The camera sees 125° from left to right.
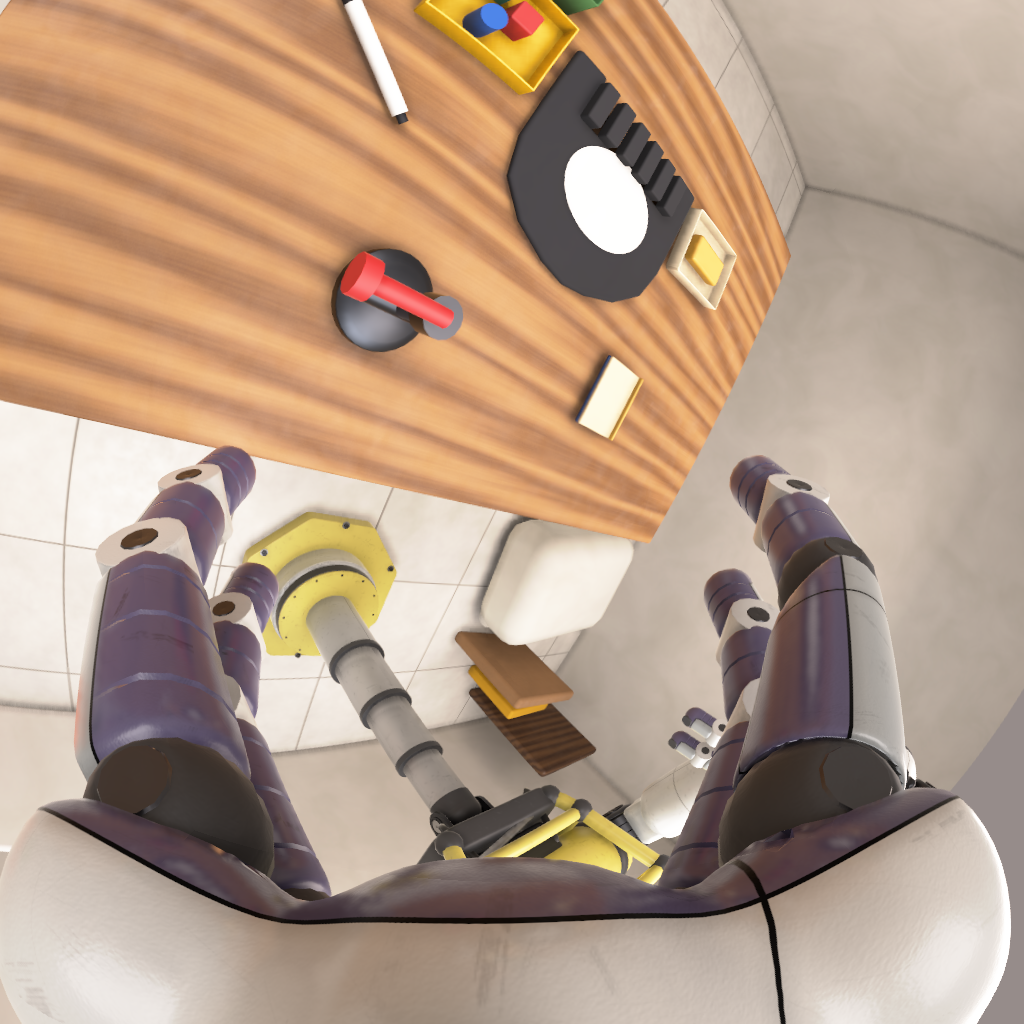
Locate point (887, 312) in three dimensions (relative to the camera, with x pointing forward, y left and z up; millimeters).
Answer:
(1877, -2100, 1116)

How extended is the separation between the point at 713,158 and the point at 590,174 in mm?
322

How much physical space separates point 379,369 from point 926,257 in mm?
3113

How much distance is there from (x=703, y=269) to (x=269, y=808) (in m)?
0.83

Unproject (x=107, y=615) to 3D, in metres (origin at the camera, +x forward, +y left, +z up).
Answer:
(0.068, 0.081, -0.021)

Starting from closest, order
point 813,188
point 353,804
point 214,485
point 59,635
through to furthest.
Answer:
point 214,485 → point 59,635 → point 353,804 → point 813,188

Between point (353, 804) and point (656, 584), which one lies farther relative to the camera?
point (656, 584)

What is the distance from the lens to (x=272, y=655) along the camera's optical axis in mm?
1458

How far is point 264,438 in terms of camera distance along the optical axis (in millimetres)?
413

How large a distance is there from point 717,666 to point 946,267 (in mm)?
2720

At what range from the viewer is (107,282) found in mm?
247

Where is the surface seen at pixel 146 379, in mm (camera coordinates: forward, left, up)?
(310, 315, 114)

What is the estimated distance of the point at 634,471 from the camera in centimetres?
86.0

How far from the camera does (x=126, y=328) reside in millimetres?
277

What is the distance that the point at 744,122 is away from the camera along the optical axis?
1603mm

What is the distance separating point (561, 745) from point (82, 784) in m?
2.20

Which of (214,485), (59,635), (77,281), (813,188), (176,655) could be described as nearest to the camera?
(176,655)

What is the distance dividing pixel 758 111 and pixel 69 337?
2.94 m

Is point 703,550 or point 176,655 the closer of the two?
point 176,655

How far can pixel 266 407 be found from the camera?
0.40 m

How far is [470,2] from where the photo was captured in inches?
10.64

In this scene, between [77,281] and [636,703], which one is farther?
[636,703]

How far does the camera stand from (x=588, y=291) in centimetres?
55.9
